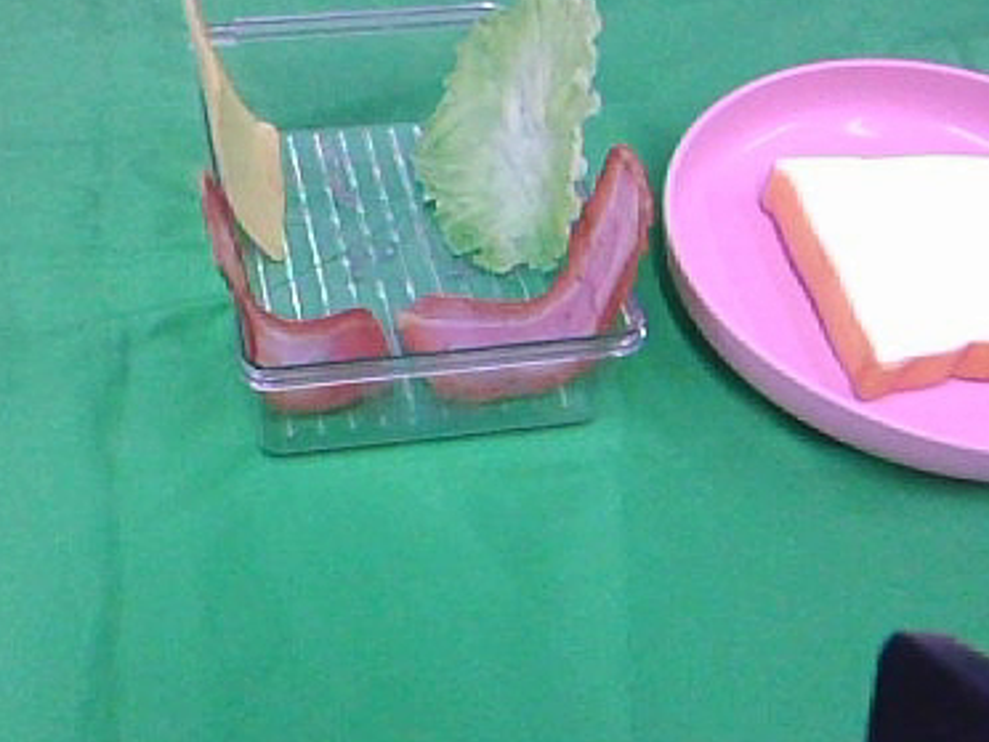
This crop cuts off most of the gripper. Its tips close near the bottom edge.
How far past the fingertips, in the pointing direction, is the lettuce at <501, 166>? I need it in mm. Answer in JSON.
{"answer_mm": 392}
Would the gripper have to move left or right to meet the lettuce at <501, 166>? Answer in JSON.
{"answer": "right"}
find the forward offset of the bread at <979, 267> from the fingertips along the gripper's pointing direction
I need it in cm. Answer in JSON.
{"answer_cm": 36}
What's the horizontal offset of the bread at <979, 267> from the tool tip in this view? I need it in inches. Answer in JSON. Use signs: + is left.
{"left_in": -9}
